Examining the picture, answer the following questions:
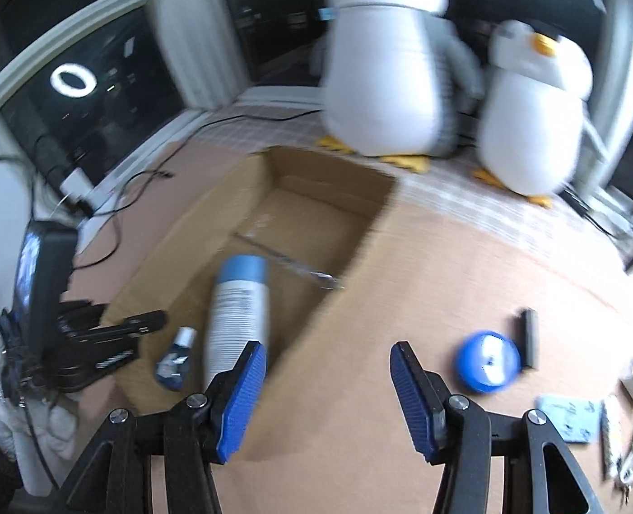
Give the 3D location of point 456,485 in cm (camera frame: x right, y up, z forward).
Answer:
(3.0, -4.9, 3.9)

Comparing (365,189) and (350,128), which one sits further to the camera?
(350,128)

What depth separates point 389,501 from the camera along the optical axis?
0.445ft

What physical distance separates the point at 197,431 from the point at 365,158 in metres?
0.35

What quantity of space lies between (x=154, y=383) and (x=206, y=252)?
144mm

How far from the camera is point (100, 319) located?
0.20 m

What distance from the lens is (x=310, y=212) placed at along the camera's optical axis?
0.29 m

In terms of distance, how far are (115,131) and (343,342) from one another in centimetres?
60.1

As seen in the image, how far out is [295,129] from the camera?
0.42m

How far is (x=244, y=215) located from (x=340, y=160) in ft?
0.41

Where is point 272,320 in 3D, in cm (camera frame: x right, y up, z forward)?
(-3.7, -5.4, 23.1)

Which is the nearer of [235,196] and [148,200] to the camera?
[235,196]

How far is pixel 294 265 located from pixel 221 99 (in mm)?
507

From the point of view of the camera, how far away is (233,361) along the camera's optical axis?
186 millimetres

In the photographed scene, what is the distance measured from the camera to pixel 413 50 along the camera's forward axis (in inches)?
8.39

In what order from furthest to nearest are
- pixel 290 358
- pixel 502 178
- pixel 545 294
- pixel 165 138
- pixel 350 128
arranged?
pixel 165 138 > pixel 350 128 > pixel 502 178 > pixel 545 294 > pixel 290 358

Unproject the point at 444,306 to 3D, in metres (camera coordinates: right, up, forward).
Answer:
(0.107, -0.041, 0.214)

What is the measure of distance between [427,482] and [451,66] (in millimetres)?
384

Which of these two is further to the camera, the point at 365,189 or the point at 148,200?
the point at 148,200

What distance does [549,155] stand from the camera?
19.7 cm

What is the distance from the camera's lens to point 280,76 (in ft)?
1.65

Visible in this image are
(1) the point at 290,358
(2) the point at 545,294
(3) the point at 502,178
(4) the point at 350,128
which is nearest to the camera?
(1) the point at 290,358

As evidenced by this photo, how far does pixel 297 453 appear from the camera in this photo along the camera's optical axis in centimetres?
17.0
